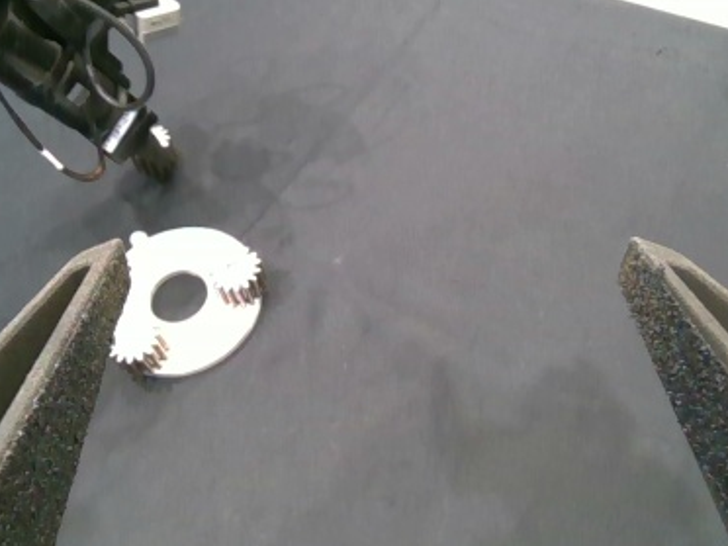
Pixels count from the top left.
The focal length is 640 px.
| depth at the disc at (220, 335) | 49.5 cm |
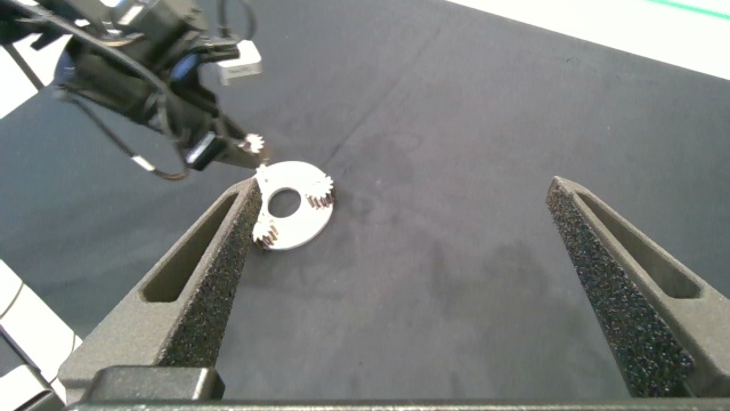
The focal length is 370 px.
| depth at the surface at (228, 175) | 56.1 cm |
